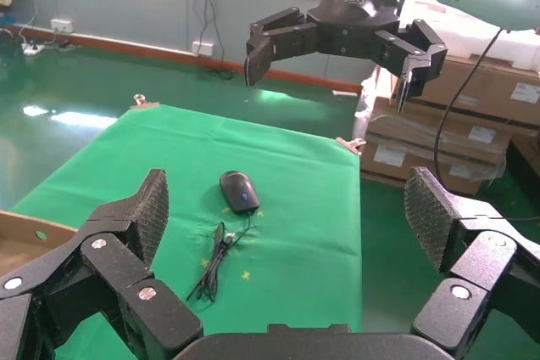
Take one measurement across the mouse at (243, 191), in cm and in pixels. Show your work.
Real span ≈ 5.9 cm
Edges: (224, 199), (254, 187)
Span in the image = sqrt((254 - 224)^2 + (199 - 187)^2) = 32 px
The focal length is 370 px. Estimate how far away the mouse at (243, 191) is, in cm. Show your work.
Distance = focal length * real span / span in the image = 370 * 5.9 / 32 = 68.2 cm
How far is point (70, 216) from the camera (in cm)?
63.4
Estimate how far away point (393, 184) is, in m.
2.097
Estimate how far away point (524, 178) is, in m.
2.223
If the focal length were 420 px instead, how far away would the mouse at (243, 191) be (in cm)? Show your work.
Distance = focal length * real span / span in the image = 420 * 5.9 / 32 = 77.4 cm
